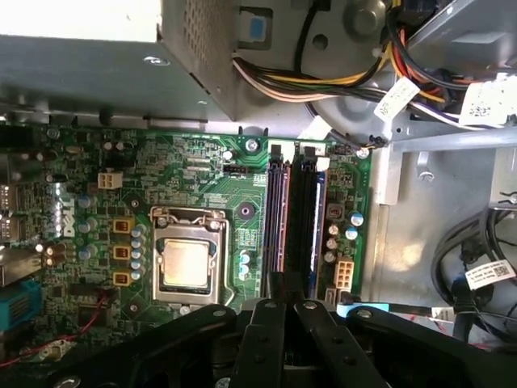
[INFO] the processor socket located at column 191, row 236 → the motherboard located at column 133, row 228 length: 0.039 m
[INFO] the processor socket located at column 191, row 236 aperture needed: 0.049 m
